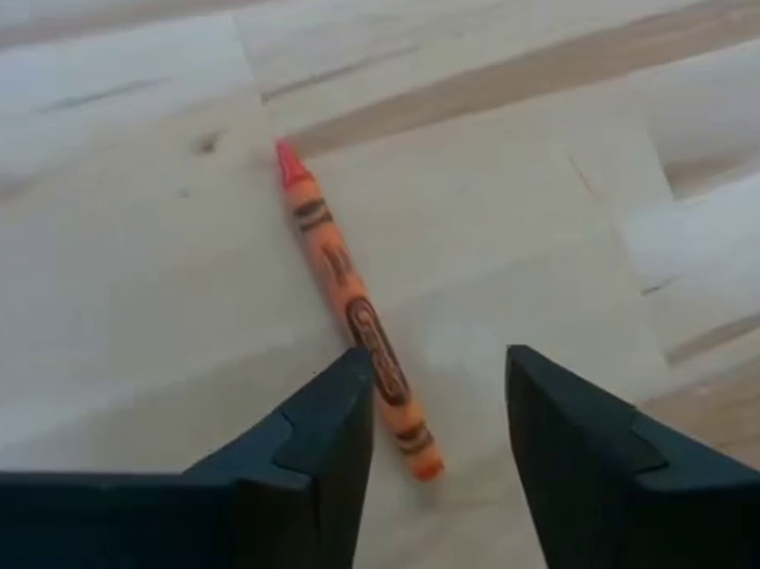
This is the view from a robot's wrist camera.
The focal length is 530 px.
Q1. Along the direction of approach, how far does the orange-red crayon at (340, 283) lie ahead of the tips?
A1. Around 2.9 centimeters forward.

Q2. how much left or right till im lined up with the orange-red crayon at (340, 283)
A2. About 2.4 centimeters left.

